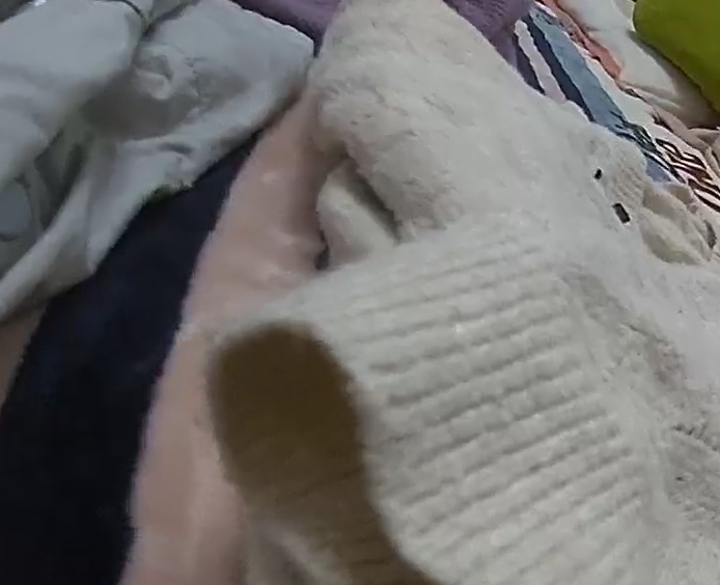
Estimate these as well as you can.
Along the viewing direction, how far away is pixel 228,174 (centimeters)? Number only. 23.0
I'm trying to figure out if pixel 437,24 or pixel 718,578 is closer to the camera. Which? pixel 718,578
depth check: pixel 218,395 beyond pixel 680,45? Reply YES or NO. NO
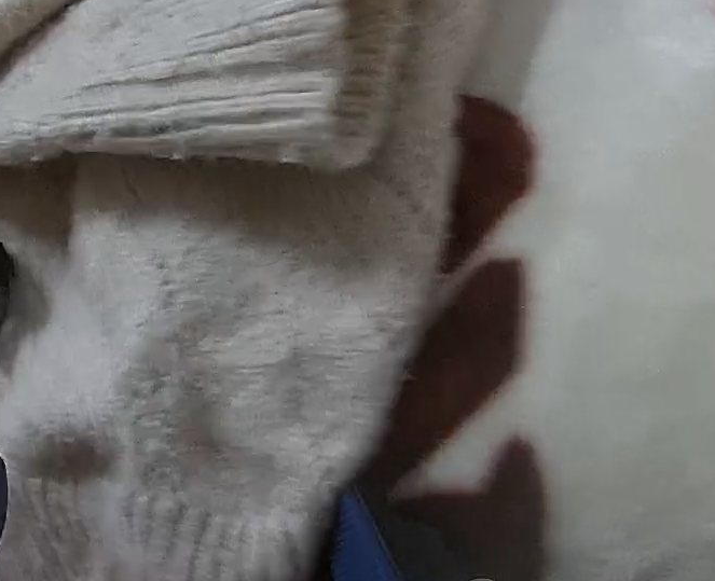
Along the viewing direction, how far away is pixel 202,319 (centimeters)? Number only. 12.1
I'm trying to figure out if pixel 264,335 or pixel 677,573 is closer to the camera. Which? pixel 677,573
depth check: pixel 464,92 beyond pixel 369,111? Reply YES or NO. YES
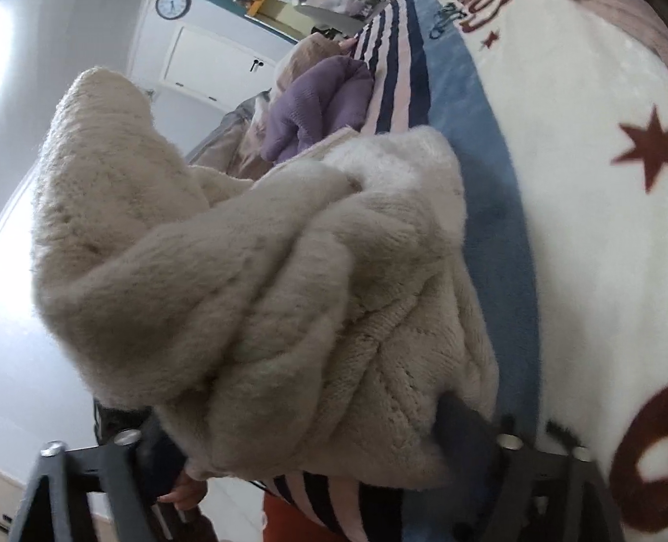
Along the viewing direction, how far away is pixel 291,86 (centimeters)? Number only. 42.2
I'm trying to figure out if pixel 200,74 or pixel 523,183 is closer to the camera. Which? pixel 523,183
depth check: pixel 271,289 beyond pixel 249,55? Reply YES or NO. NO
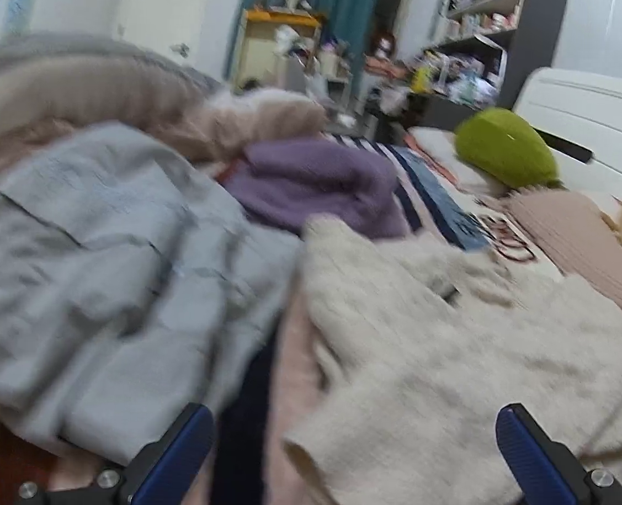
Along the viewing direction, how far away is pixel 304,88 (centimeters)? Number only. 181.9
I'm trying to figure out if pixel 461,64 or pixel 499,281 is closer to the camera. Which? pixel 499,281
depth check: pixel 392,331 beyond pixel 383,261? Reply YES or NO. NO
